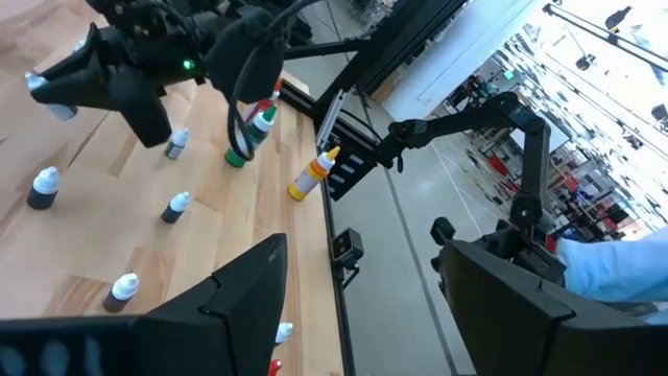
Q1. Does the white cap located at (126,285) appear on the left or right relative to the tool tip?
[1] right
[2] left
A1. 2

Q2. how far do I still have to push forward to be even with the white-capped bottle located at (43,193)
[1] 177 mm
[2] 110 mm
A2. 1

Q3. How far does the TCP still need to travel forward to reach the level of the white cap located at (126,285)?
[1] 95 mm
[2] 138 mm
A3. 2

Q4. In the photo, does the white-capped bottle located at (43,193) appear to the left of the hand?
[1] No
[2] Yes
A4. 2

